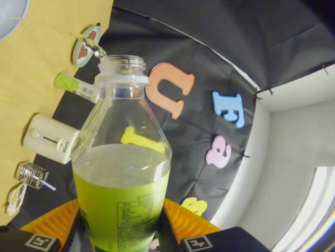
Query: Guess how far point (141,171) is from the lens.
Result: About 8.5 cm
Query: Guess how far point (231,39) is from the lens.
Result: About 90.2 cm
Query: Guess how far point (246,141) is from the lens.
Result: About 126.2 cm
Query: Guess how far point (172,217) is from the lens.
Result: About 10.5 cm
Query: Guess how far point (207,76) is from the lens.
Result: About 104.2 cm
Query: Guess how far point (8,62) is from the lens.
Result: About 19.9 cm
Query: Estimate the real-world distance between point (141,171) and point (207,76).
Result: About 108.0 cm
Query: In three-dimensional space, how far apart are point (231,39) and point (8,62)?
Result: About 118.6 cm
